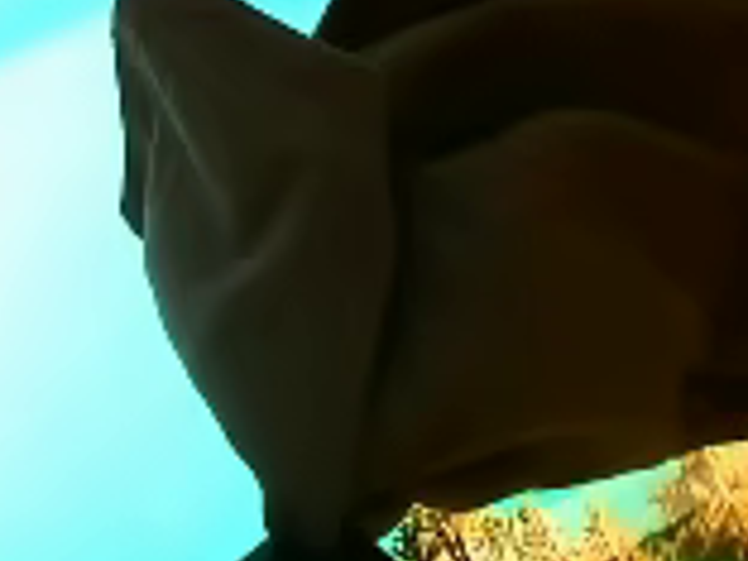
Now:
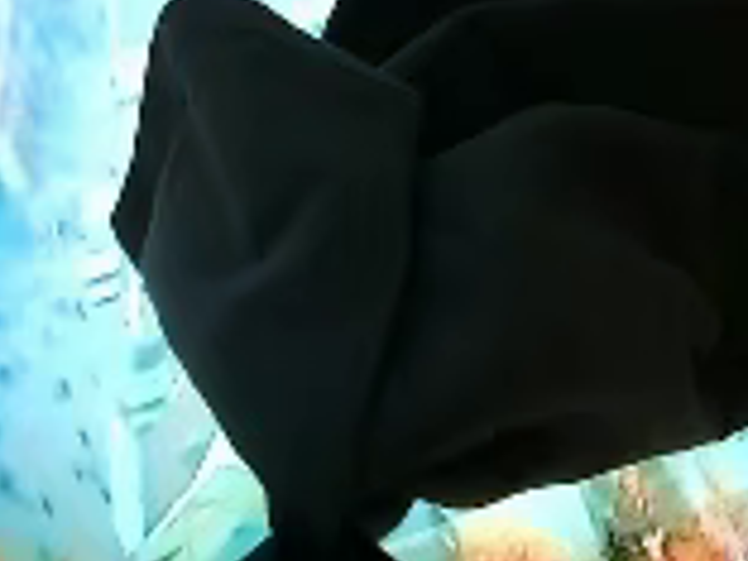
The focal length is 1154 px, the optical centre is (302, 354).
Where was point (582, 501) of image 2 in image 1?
out of view
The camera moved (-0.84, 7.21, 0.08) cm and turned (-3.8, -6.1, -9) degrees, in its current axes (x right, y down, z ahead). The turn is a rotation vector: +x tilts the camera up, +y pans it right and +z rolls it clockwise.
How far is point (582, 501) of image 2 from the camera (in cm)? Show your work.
In image 1: out of view, so can't triangulate
Estimated depth ≈ 49.0 cm
